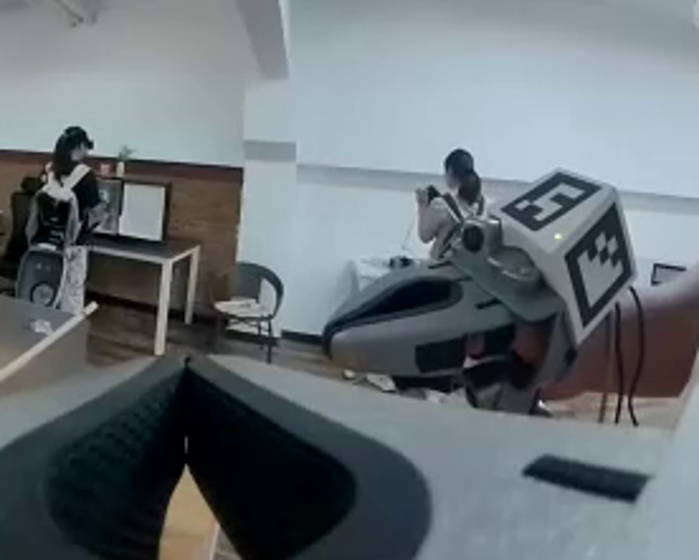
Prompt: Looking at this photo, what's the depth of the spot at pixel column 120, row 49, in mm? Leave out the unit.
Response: 2544

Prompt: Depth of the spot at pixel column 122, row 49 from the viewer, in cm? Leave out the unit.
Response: 255.0

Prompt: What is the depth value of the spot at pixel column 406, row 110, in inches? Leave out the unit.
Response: 118.8

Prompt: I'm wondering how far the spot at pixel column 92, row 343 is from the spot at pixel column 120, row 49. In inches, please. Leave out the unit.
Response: 102.6

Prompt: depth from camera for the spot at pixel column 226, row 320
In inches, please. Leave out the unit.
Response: 119.5

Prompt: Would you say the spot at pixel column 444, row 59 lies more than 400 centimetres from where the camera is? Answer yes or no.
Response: no

